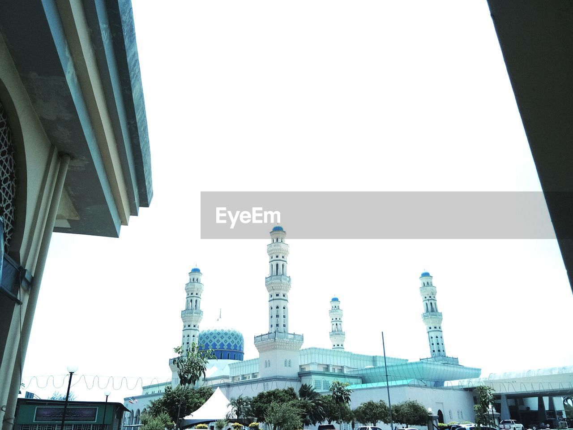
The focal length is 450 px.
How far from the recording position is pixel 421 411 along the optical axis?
149 feet

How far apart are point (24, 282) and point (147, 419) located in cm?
4268

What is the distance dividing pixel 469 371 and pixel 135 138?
248 ft

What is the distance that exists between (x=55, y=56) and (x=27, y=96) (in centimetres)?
123

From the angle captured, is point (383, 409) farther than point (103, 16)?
Yes

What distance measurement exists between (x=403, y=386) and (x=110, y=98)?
50.9 m

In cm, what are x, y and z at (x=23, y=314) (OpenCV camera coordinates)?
(-433, 163, 734)

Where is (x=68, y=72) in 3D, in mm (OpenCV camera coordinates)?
(-2995, -1961, 6121)

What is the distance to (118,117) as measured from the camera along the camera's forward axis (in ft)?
25.9

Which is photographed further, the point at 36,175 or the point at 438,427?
the point at 438,427

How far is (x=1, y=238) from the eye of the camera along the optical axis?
224 inches

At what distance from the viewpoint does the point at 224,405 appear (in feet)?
90.2

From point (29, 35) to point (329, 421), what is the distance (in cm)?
4732

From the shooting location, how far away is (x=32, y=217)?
24.7 feet

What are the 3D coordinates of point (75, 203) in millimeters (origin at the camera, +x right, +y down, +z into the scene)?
(-4613, -260, 9750)

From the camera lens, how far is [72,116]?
6879mm

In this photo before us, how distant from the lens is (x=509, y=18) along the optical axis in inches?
78.0

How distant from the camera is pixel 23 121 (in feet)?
22.0

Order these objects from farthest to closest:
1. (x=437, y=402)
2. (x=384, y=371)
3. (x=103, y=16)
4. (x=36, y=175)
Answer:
(x=384, y=371) → (x=437, y=402) → (x=36, y=175) → (x=103, y=16)

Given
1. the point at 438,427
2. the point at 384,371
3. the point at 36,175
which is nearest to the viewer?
the point at 36,175

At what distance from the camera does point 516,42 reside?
6.40 feet

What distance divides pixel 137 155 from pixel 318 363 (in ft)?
202
